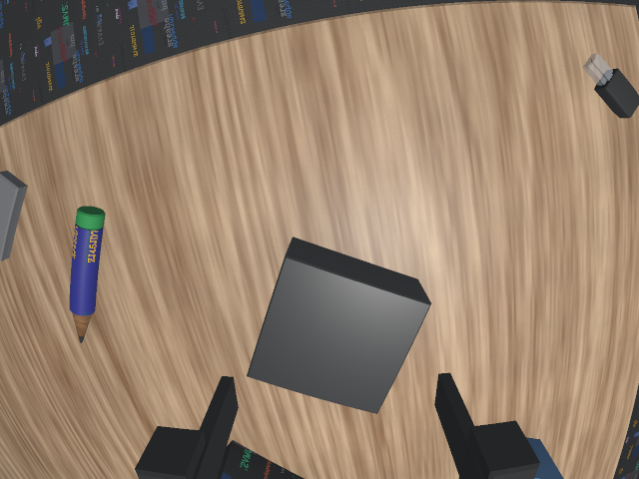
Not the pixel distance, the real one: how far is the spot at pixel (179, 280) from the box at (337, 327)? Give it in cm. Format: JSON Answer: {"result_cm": 9.9}
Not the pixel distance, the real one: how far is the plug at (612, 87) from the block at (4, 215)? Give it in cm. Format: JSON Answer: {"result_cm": 37.5}
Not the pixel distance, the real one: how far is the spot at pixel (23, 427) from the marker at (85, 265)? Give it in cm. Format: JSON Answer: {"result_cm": 20.8}
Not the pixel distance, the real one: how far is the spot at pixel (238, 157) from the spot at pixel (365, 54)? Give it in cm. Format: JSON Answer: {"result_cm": 8.5}
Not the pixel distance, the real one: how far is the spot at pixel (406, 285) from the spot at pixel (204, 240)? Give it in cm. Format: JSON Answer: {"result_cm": 11.2}
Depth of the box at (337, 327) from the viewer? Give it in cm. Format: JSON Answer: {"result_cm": 19.2}
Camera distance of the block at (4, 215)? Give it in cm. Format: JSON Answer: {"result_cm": 21.0}
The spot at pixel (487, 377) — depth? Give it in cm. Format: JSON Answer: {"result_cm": 23.8}
